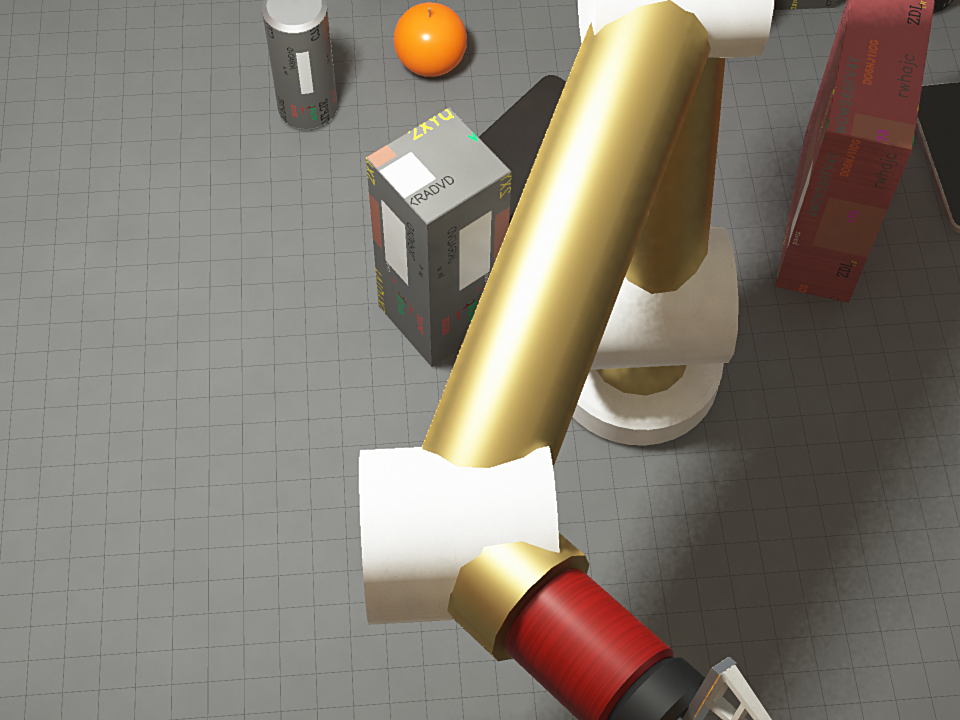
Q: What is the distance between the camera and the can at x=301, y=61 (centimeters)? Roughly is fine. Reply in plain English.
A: It's roughly 129 centimetres from the lens.
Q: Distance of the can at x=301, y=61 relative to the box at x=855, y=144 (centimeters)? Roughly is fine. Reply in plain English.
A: The distance is about 46 centimetres.
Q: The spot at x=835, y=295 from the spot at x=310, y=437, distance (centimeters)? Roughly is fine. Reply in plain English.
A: ~45 centimetres
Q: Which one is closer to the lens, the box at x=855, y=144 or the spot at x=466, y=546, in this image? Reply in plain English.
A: I'd say the spot at x=466, y=546.
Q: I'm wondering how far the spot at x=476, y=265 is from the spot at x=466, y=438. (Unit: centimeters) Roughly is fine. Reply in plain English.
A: 30 centimetres or so.
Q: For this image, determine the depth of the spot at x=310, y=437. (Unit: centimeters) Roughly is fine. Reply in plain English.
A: It's 122 centimetres away.
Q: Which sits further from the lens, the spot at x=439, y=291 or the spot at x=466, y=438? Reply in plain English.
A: The spot at x=439, y=291 is farther.
